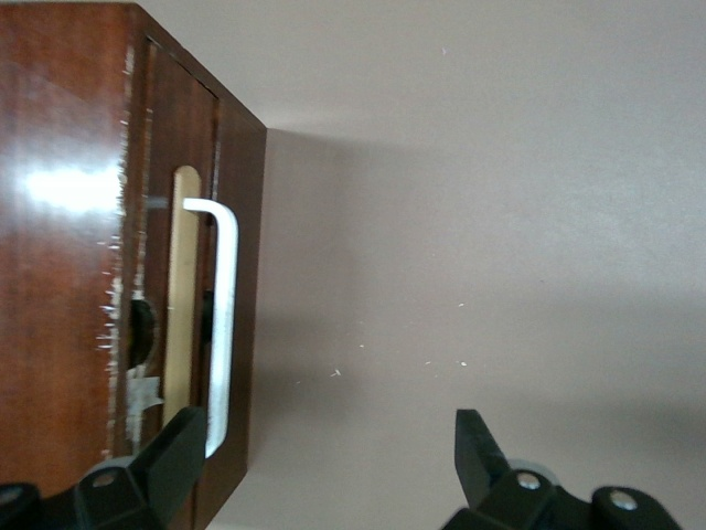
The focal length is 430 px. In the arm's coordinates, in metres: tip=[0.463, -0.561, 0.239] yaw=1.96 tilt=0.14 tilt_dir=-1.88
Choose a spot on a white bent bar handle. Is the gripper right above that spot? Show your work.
White bent bar handle: pixel (226, 247)
Going straight down, the gripper lands at: (375, 335)
Error right in the picture ≈ -0.079 m
Error up in the picture ≈ 0.078 m
Picture right, in the arm's axes = (cos(yaw), sin(yaw)) = (cos(1.96), sin(1.96)) = (-0.379, 0.925)
Picture up, in the arm's axes = (-sin(yaw), cos(yaw)) = (-0.925, -0.379)
Move = error right * picture right + error up * picture up = -0.079 * (-0.379, 0.925) + 0.078 * (-0.925, -0.379) = (-0.042, -0.103) m
Target = tip + move = (0.463, -0.561) + (-0.042, -0.103) = (0.421, -0.664) m
Distance to move = sqrt((-0.042)^2 + (-0.103)^2) = 0.111 m
Lined up (within 0.02 m)? 0.111 >= 0.02, so no
